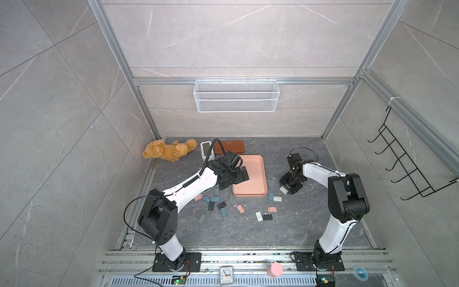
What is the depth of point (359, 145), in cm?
95.2
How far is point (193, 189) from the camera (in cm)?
51.6
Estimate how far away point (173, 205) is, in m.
0.449
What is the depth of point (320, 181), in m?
0.623
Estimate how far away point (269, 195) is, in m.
0.947
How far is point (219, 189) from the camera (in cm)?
97.1
